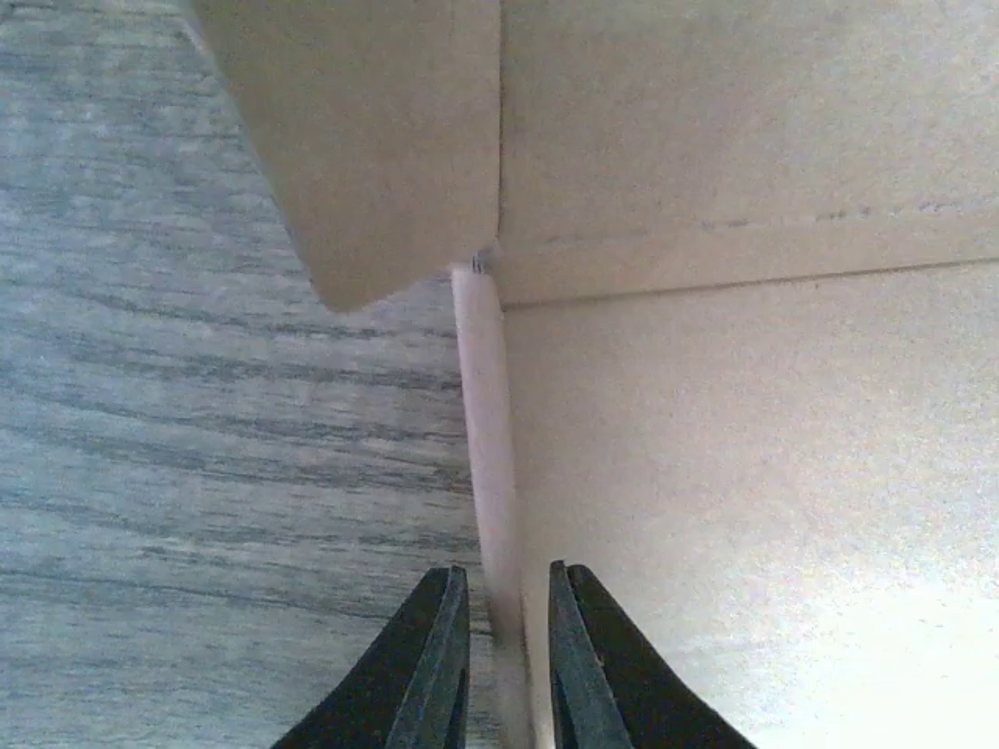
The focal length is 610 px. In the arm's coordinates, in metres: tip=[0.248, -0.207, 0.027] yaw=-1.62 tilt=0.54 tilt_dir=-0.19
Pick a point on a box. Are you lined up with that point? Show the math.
Box: pixel (650, 397)
Where the gripper would land: (503, 581)
Gap right in the picture ~ 0.028 m
Gap up in the picture ~ 0.033 m
Picture right, in the arm's axes = (cos(yaw), sin(yaw)) = (cos(-1.62), sin(-1.62)) = (-0.049, -0.999)
Picture up, in the arm's axes = (-sin(yaw), cos(yaw)) = (0.999, -0.049)
Move = gap right * picture right + gap up * picture up = 0.028 * (-0.049, -0.999) + 0.033 * (0.999, -0.049) = (0.032, -0.030) m
Target = tip + move = (0.248, -0.207) + (0.032, -0.030) = (0.280, -0.237) m
Length of the move = sqrt(0.032**2 + (-0.030)**2) = 0.044 m
Lined up (within 0.02 m)? 0.044 >= 0.02, so no
